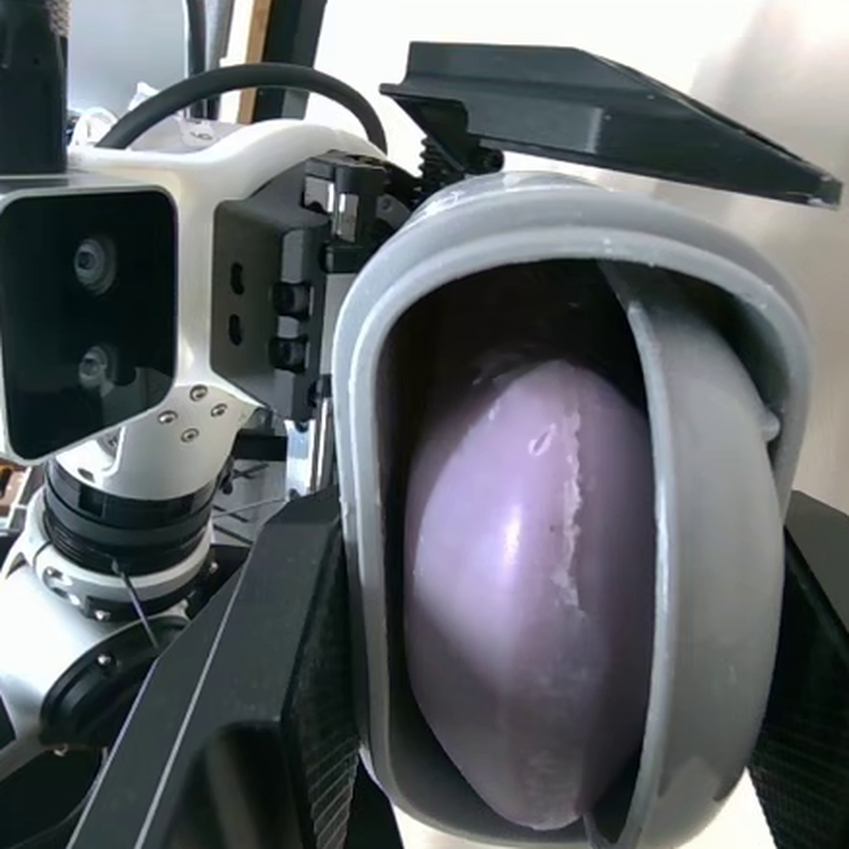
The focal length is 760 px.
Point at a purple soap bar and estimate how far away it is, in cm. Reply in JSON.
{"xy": [532, 499], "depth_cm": 5.7}
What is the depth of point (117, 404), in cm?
12.9
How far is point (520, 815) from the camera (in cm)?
6.5
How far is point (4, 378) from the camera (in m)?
0.10
